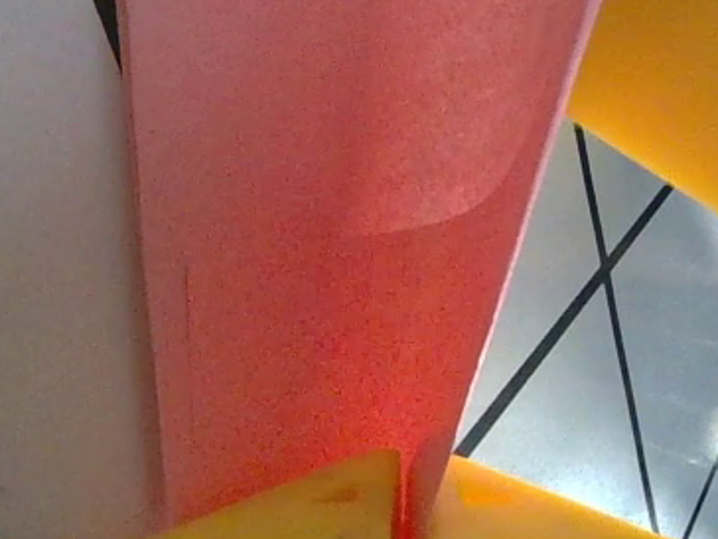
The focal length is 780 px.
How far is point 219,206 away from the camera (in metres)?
0.091

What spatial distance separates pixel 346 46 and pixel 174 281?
3.6cm

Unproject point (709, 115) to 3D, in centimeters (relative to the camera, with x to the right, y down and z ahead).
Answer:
(3.5, -1.5, 7.6)

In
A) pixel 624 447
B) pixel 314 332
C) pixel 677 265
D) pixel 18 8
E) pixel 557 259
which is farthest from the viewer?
pixel 677 265

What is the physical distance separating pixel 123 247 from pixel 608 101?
5.6 centimetres

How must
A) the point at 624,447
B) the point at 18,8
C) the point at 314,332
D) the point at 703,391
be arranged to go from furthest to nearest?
the point at 703,391 > the point at 624,447 > the point at 314,332 > the point at 18,8

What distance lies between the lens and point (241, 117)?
91mm

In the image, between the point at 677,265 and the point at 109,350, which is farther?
the point at 677,265

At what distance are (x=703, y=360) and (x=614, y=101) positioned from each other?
18.0 centimetres

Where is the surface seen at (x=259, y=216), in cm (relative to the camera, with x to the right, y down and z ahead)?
(-1.2, -0.6, 9.4)

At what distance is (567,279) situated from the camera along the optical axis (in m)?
0.166

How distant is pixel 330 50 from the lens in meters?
0.095

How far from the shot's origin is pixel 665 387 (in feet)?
0.702

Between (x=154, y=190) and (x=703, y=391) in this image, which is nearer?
(x=154, y=190)

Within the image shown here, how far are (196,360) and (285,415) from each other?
0.52 inches

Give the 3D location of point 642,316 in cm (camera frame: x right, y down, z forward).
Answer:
(7.3, 1.2, 19.9)

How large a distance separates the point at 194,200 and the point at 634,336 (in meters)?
0.140

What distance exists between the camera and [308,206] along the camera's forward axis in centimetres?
9.7

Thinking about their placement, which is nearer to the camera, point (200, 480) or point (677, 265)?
point (200, 480)

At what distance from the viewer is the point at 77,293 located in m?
0.082

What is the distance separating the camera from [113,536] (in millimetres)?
87

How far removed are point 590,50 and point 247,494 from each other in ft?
0.214

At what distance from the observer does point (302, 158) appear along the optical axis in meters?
0.096
